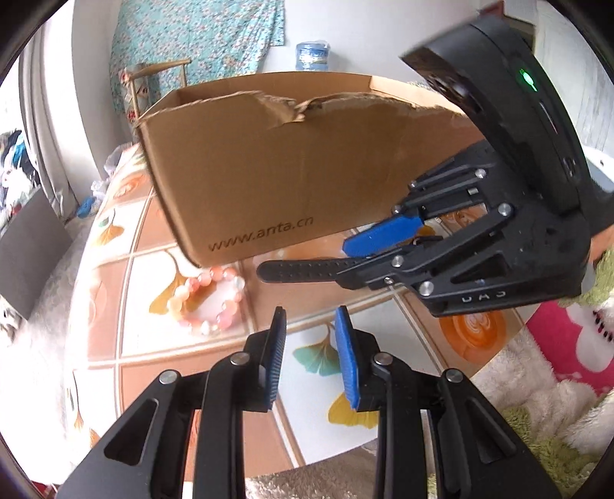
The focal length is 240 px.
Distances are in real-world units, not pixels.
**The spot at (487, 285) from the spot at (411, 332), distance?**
6.4 cm

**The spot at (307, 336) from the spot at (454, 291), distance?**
8.1 cm

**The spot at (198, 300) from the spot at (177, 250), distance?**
5.5 cm

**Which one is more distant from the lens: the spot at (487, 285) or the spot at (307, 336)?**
the spot at (307, 336)

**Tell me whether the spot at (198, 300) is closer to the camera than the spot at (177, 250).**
yes

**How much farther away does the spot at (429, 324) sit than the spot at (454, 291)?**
4.7 cm

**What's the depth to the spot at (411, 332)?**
12.8 cm

